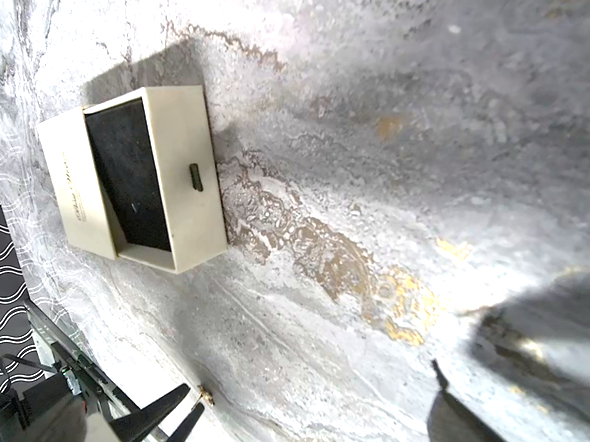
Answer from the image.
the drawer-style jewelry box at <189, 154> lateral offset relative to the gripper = 34mm to the left.
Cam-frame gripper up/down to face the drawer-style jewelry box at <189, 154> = Up.
